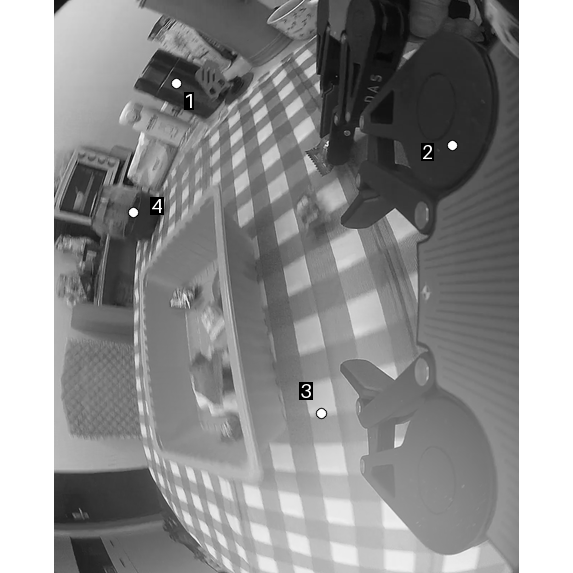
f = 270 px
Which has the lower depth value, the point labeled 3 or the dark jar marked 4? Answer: The point labeled 3
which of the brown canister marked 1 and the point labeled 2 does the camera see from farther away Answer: The brown canister marked 1
